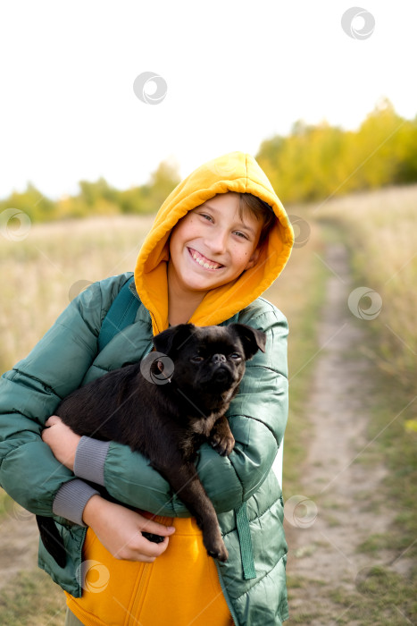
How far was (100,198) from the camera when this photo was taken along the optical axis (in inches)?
1631

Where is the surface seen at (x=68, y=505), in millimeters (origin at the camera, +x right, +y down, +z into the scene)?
(-593, 814, 2139)

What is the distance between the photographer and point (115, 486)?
6.82ft

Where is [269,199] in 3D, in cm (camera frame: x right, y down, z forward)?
(30, -55, 248)

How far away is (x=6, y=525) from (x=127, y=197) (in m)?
39.6

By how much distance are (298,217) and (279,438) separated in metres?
1.45

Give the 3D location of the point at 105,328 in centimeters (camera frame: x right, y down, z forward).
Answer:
(-50, 8, 245)

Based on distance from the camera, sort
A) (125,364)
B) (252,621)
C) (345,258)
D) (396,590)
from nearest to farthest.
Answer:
(252,621), (125,364), (396,590), (345,258)

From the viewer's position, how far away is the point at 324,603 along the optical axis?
357 centimetres

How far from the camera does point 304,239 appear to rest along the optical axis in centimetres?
316

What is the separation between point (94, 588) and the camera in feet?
7.07

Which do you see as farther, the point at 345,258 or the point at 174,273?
the point at 345,258

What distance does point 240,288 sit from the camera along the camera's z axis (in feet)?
8.75

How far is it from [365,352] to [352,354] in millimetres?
418

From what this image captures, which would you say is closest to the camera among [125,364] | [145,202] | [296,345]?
[125,364]

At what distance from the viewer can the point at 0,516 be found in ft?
14.6

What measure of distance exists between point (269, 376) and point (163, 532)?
31.9 inches

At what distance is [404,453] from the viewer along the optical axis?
5449 mm

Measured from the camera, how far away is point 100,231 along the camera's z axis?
46.2 feet

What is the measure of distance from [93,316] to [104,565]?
43.5 inches

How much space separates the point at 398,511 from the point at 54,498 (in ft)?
11.5

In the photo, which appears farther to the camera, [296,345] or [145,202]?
[145,202]
